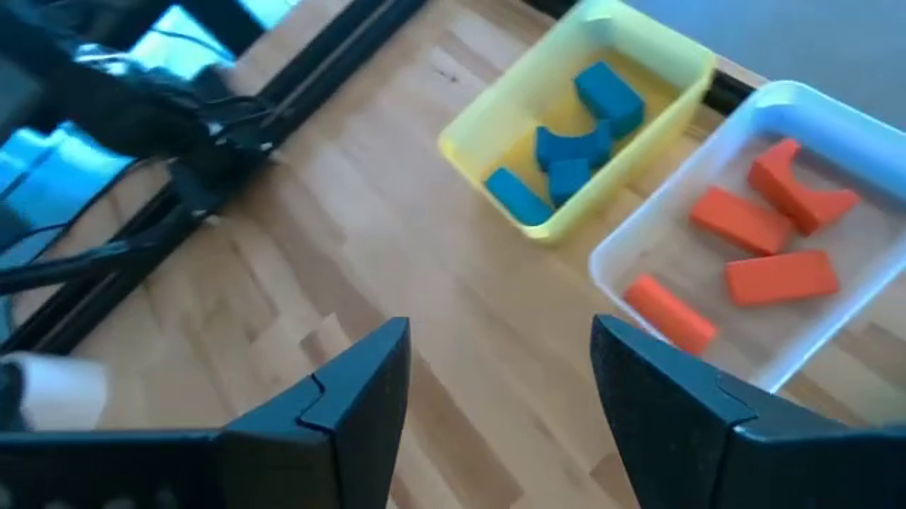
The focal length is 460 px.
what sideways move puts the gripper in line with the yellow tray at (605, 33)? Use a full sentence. The lateral move that lines the hand up with the yellow tray at (605, 33) is 116 millimeters right.
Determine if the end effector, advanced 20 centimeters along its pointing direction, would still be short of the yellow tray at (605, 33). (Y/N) Y.
